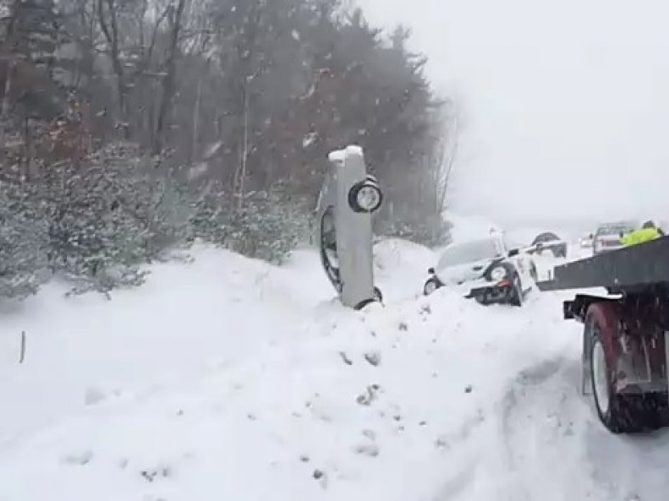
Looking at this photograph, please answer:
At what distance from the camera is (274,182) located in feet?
80.9

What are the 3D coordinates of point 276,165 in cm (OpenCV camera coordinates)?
(-178, -261, 2584)

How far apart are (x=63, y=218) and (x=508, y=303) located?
7561mm

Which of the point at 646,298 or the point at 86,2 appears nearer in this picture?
the point at 646,298

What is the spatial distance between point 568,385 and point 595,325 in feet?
3.90

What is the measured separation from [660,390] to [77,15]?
73.4 ft

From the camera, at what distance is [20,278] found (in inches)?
372

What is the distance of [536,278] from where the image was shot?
15.3 metres

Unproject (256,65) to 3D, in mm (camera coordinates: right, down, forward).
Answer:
(-2472, -5884, 26873)

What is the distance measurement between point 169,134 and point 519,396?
2015 centimetres

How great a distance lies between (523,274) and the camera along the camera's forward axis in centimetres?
1561

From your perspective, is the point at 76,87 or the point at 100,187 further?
the point at 76,87

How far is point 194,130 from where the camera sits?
26274mm

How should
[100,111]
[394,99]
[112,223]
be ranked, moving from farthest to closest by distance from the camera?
[394,99], [100,111], [112,223]

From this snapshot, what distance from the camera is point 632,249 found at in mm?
4877

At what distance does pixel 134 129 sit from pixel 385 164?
11.5m

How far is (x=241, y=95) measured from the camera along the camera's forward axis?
1040 inches

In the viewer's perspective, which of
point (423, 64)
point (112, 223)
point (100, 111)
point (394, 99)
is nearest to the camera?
point (112, 223)

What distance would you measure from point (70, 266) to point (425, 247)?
24491mm

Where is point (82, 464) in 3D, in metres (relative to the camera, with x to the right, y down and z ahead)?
(-1.39, 1.18, 4.67)

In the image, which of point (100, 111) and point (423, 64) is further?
point (423, 64)

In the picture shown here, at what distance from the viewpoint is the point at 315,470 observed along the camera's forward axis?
497 cm

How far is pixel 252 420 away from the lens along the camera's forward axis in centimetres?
555
